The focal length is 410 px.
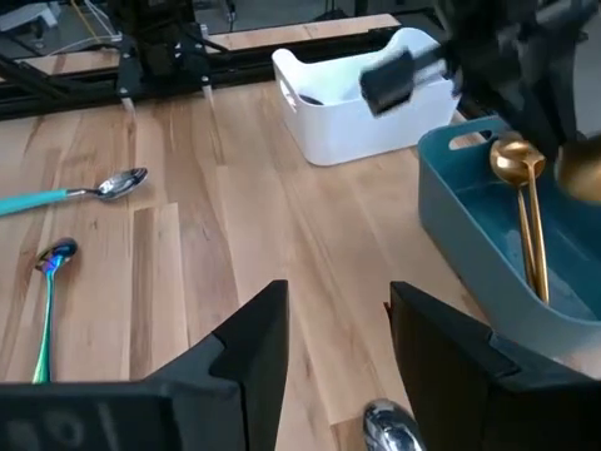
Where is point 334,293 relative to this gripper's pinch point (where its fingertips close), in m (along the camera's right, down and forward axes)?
(0.017, 0.039, 0.235)

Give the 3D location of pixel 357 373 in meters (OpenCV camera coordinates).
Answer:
(0.042, 0.108, 0.296)

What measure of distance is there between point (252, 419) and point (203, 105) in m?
0.538

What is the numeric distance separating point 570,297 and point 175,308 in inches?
12.89

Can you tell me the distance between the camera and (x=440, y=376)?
0.074 meters

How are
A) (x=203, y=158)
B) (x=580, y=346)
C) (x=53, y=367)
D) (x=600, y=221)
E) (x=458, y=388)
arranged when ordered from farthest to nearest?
(x=203, y=158)
(x=600, y=221)
(x=53, y=367)
(x=580, y=346)
(x=458, y=388)

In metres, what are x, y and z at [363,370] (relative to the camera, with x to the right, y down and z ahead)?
(0.047, 0.106, 0.298)

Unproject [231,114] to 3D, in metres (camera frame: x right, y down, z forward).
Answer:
(-0.091, -0.146, 0.535)

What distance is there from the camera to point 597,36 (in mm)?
2543

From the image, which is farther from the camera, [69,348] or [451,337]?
[69,348]

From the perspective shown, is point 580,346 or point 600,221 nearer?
point 580,346

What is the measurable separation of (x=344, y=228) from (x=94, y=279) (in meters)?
0.232

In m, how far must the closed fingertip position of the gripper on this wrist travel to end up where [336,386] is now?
0.206

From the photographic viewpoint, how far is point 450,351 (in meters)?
0.069

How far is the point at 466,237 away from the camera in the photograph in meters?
0.305

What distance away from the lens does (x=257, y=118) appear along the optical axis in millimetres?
526

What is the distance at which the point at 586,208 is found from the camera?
1.139 ft

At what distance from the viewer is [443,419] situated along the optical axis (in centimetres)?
7.4

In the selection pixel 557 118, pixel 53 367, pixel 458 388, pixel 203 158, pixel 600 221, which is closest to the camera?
pixel 458 388

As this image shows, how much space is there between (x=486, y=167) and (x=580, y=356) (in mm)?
188

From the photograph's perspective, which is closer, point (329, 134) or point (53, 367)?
point (53, 367)

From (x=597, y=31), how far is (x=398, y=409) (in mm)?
3275

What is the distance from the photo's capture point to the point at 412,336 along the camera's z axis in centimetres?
8.7

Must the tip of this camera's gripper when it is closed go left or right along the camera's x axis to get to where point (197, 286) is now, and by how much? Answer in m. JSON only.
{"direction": "left", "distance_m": 0.101}

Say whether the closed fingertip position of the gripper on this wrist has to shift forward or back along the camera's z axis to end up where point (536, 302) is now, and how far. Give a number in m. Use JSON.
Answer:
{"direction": "forward", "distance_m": 0.138}

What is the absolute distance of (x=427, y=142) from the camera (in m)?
0.354

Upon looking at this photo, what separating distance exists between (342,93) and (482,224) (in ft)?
0.828
